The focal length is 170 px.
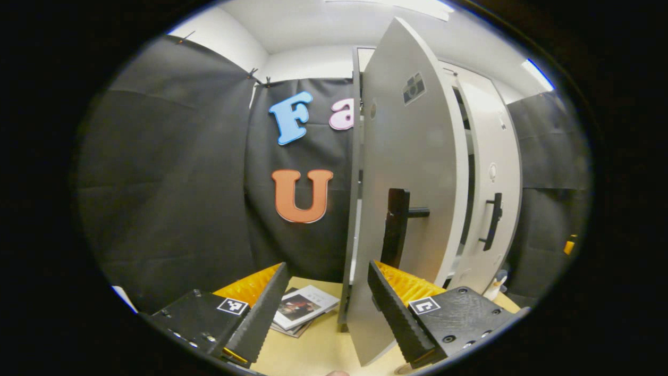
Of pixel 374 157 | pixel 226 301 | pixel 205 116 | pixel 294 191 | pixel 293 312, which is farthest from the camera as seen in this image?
pixel 294 191

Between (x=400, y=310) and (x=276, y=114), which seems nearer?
(x=400, y=310)

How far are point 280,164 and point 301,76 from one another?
69.9cm

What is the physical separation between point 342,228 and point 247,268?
0.609 meters

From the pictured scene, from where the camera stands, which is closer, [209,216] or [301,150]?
[209,216]

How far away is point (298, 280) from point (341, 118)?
106.2 centimetres

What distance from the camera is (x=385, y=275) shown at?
11.3 centimetres

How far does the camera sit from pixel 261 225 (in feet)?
2.922

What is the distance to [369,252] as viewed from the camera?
292 millimetres

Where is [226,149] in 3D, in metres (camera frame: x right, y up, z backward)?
(-0.525, 0.217, -0.688)

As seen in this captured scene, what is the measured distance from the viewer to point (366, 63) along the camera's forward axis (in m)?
0.333

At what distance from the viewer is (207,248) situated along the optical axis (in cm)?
57.4

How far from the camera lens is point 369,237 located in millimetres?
297

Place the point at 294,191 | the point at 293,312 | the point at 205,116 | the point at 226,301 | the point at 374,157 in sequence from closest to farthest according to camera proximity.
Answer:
the point at 226,301, the point at 374,157, the point at 293,312, the point at 205,116, the point at 294,191

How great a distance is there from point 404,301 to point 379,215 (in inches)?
7.90

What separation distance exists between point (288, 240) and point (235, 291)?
2.857 ft

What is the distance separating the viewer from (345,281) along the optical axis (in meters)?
0.363

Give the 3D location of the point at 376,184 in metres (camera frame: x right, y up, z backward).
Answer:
(0.072, 0.007, -0.283)

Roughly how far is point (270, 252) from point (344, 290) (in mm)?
686

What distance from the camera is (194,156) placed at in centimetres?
52.9

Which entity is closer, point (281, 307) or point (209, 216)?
point (281, 307)

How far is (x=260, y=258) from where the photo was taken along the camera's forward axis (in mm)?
903

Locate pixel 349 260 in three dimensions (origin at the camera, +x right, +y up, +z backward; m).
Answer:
(0.037, -0.188, -0.355)
